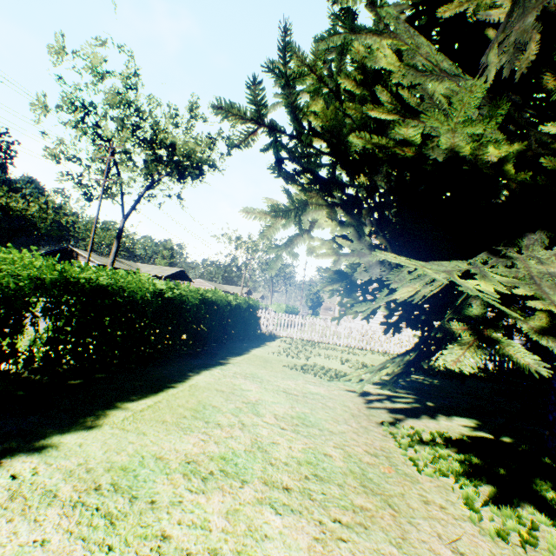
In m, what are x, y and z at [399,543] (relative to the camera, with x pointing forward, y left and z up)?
(2.02, -0.88, -1.93)

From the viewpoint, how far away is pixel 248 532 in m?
1.93

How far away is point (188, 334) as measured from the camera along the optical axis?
712 centimetres

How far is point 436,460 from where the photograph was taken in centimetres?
334

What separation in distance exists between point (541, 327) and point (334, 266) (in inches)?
124

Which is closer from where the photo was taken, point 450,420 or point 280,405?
point 280,405

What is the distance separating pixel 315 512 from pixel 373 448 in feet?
5.10

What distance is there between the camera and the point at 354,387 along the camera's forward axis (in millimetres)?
6352

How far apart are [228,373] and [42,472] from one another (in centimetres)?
399

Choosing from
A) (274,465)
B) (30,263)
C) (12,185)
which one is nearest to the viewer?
(274,465)

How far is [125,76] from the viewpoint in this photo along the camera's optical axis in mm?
21766

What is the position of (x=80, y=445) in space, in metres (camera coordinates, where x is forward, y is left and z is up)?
(2.68, 1.91, -1.61)

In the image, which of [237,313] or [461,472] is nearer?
[461,472]

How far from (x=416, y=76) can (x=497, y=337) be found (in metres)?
3.00

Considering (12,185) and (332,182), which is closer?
(332,182)

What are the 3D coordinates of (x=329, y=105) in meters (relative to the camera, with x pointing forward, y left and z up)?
(3.61, -0.67, 2.24)

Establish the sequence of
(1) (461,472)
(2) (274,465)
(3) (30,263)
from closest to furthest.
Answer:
(2) (274,465) < (1) (461,472) < (3) (30,263)

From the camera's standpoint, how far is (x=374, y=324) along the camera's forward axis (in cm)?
2186

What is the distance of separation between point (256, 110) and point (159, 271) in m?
55.3

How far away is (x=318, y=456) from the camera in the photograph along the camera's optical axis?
3.09 meters

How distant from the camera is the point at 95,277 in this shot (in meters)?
4.61

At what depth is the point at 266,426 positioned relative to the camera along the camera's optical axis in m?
3.66

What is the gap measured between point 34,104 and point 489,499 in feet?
112
